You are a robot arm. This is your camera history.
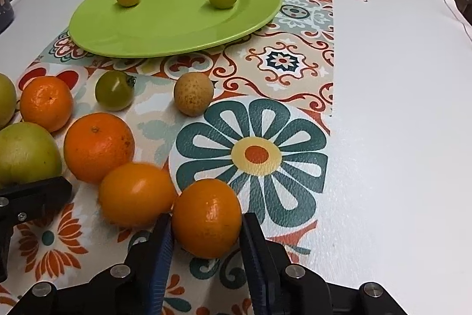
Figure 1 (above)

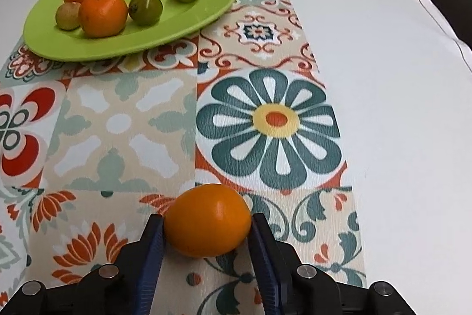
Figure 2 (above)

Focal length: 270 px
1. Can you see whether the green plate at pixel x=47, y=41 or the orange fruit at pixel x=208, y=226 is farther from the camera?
the green plate
